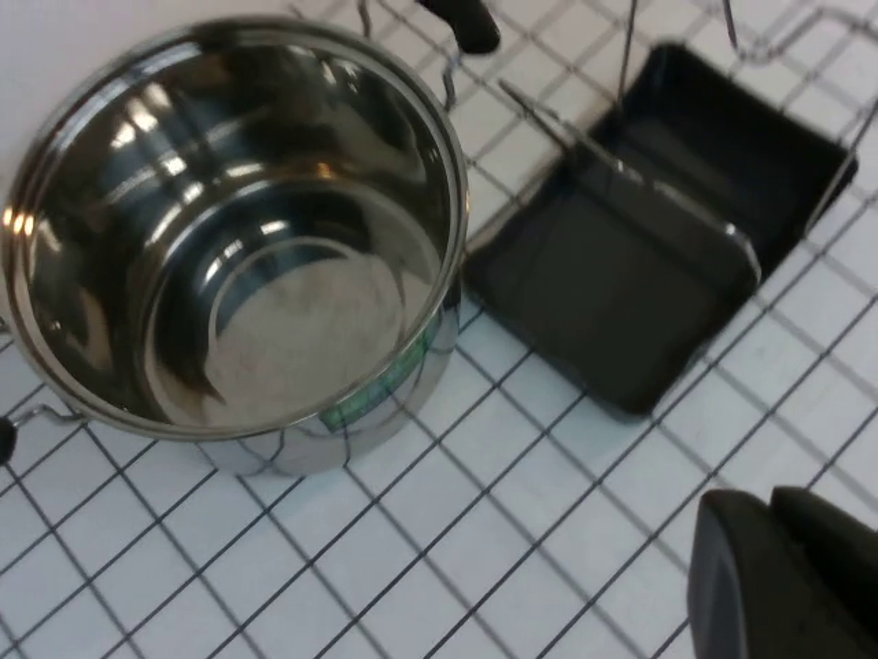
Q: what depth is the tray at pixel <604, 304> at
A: 51.3 centimeters
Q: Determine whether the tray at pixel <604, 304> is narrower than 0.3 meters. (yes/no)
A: Yes
